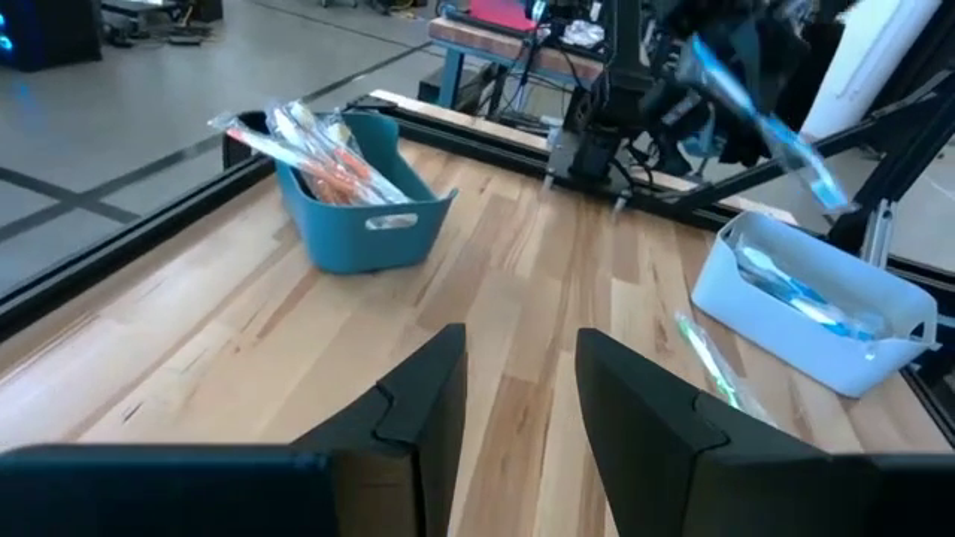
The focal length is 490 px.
The fingertips would come level with the teal bin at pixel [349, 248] after a forward move of 12.2 inches.
The off-center distance of the teal bin from the gripper centerline is 5.0 inches to the left.
